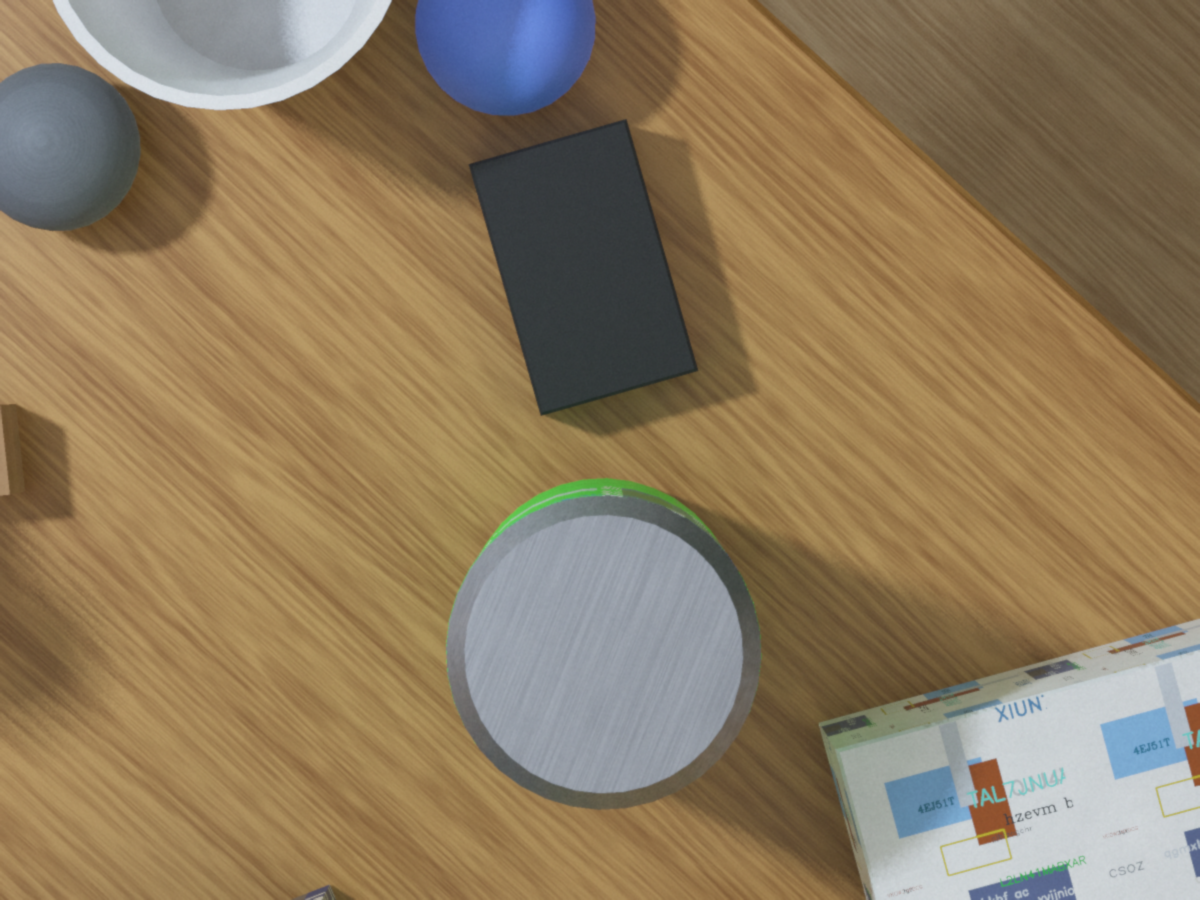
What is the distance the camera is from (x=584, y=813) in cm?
82.4

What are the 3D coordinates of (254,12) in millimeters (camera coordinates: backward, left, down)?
(-816, 84, -106)

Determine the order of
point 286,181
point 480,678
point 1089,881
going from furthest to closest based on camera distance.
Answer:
point 286,181
point 1089,881
point 480,678

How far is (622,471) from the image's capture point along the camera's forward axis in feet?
2.70

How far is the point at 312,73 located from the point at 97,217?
0.275 ft

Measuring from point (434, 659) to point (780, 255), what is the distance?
5.11 inches

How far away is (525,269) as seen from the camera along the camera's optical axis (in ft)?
2.63

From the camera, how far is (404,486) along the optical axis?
32.39 inches

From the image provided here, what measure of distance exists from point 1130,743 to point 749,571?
10.9 cm

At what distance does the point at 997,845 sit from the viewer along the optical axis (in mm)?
765

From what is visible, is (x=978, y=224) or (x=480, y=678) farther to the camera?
(x=978, y=224)

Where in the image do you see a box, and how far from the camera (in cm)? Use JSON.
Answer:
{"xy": [583, 267], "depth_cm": 80.1}

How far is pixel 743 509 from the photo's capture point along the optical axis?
0.82 meters

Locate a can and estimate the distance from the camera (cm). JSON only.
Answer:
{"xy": [603, 646], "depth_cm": 70.1}

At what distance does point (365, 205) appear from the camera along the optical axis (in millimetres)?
821

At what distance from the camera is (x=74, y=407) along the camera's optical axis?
0.82 m

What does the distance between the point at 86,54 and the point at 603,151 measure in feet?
0.43

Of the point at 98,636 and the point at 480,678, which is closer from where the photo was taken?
the point at 480,678

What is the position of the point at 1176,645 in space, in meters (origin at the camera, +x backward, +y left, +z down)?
(-0.784, -0.134, 0.045)
